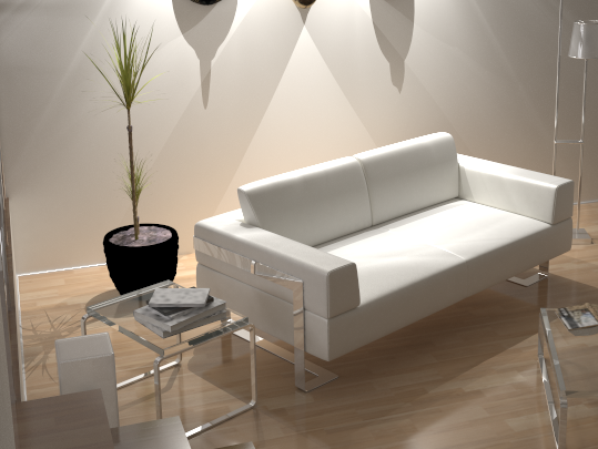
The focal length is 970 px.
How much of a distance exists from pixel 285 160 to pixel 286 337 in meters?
1.76

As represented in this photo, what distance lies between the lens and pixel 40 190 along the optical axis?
17.5 feet

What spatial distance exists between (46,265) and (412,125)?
2274 mm

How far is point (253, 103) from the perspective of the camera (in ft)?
18.2

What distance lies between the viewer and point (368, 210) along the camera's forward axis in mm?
4854

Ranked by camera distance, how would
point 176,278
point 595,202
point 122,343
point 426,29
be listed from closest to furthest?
point 122,343 < point 176,278 < point 426,29 < point 595,202

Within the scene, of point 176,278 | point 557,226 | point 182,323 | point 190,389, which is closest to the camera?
point 182,323

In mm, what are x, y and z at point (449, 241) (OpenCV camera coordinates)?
(725, 78, 4662)

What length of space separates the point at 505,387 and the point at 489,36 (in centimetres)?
252

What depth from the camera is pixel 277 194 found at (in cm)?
448

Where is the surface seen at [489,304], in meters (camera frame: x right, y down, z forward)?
(0.97, 0.40, 4.93)

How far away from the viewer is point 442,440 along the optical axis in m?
3.77

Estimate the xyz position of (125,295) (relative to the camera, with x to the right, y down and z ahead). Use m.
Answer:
(-0.72, 0.29, 4.15)

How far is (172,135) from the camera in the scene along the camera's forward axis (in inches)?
215

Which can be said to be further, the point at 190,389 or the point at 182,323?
the point at 190,389

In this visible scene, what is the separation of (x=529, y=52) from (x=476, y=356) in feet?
7.74

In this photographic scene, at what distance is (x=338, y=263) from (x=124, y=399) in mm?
1062

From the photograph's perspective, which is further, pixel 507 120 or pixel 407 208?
pixel 507 120

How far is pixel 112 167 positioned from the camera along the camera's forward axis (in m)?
5.42

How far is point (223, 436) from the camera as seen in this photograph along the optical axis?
12.6 ft

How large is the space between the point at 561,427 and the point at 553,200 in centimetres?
157

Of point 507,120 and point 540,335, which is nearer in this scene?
point 540,335

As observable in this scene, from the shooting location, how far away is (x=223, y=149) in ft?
18.3
